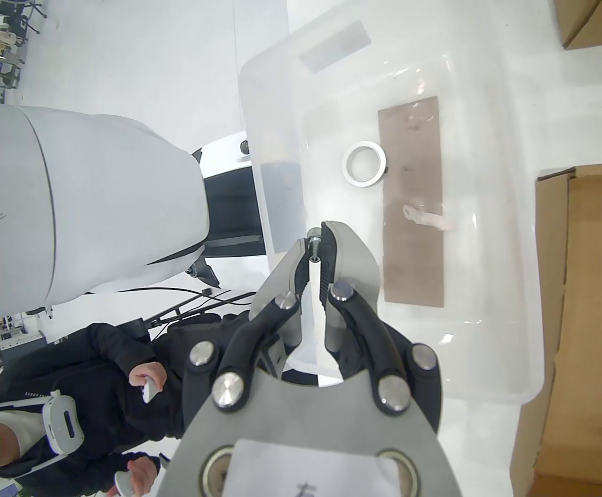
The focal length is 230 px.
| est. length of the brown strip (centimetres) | 21.4 |
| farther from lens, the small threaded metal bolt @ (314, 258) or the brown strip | brown strip |
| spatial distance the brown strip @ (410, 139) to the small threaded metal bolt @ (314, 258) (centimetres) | 18.6 |
